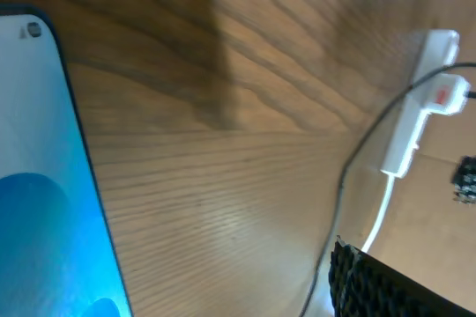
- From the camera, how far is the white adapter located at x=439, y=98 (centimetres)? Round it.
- About 37 centimeters from the camera.
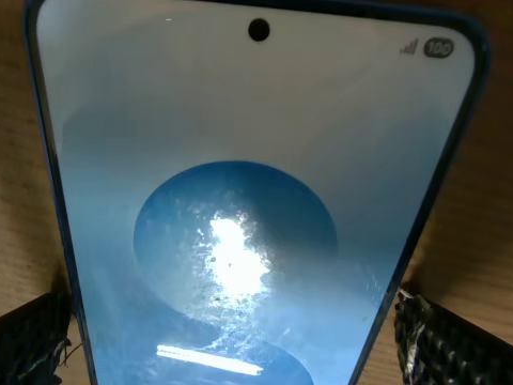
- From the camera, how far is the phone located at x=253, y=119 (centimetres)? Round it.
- About 7 centimeters from the camera.
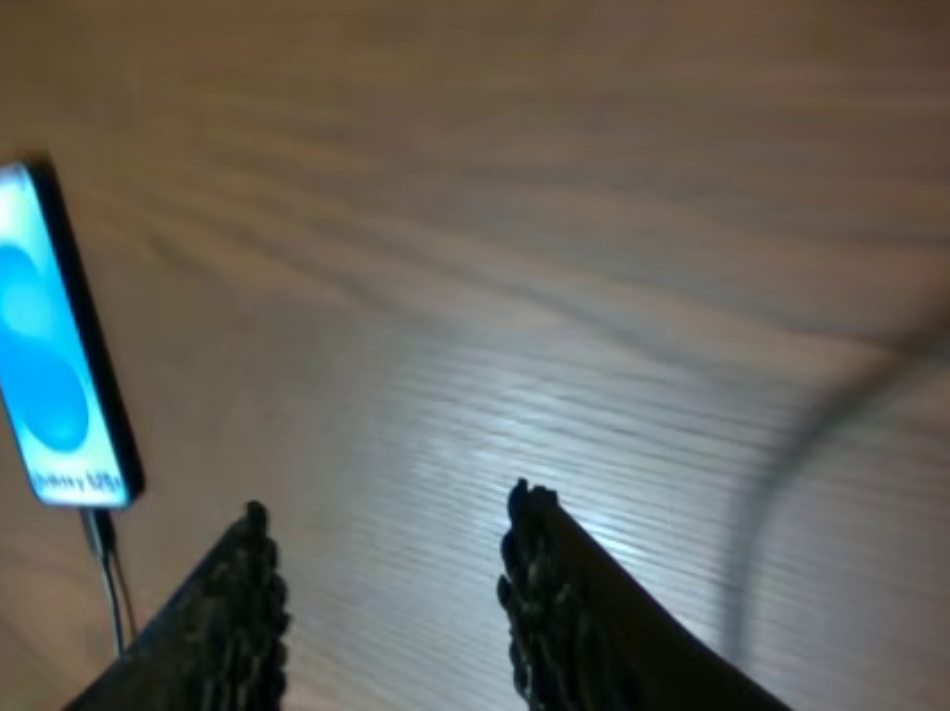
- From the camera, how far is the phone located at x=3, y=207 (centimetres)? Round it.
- About 33 centimeters from the camera.
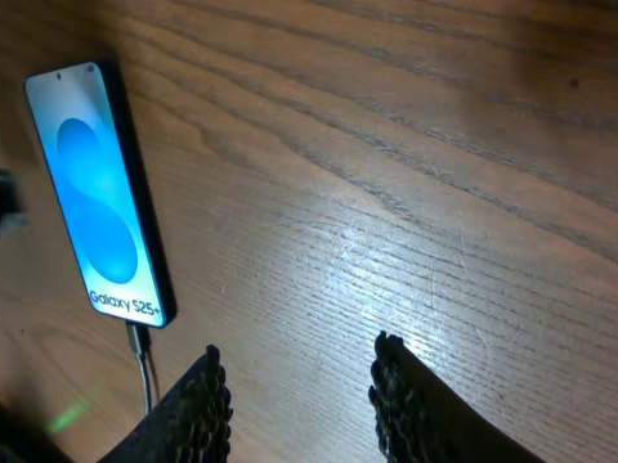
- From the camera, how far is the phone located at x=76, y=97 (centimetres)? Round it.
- About 22 centimeters from the camera.
